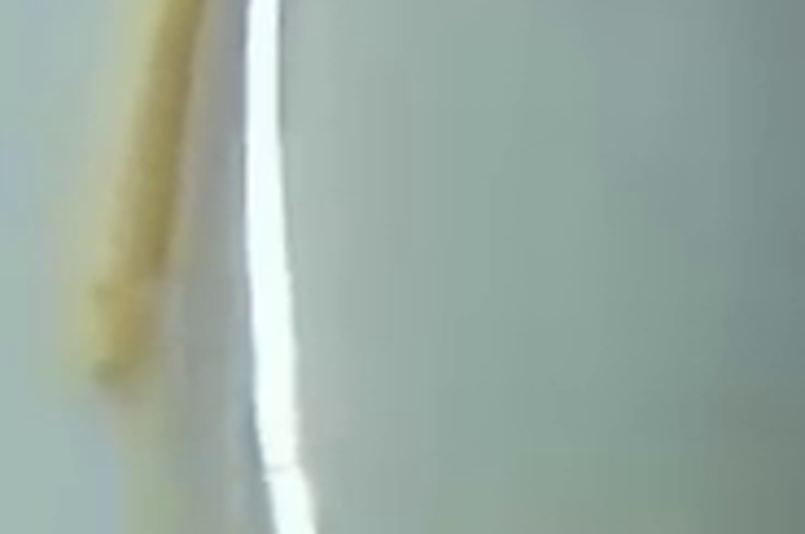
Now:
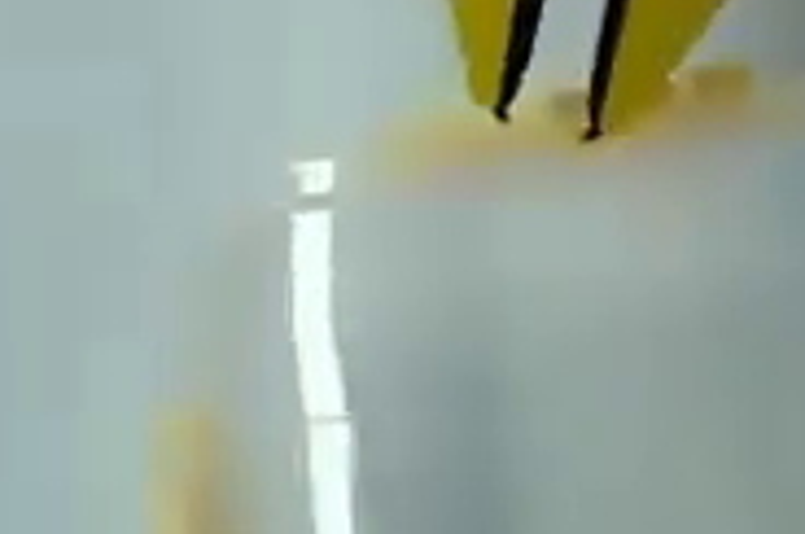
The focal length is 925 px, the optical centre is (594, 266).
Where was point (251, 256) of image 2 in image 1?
out of view
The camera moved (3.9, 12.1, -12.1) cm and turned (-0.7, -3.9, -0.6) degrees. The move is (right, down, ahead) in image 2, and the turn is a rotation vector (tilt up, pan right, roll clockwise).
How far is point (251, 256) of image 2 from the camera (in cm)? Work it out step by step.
Match in image 1: out of view, so can't triangulate
Estimated depth ≈ 23.1 cm
